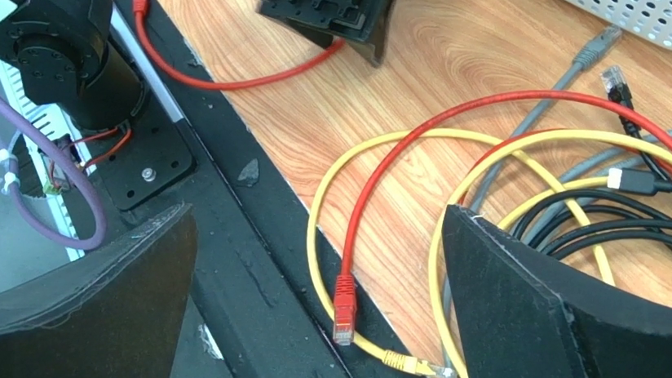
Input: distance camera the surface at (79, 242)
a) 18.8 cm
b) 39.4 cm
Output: b
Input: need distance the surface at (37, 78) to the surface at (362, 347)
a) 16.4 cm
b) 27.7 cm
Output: b
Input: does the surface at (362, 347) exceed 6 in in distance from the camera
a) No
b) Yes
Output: b
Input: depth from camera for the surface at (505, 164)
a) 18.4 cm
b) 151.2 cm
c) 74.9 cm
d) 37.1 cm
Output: d
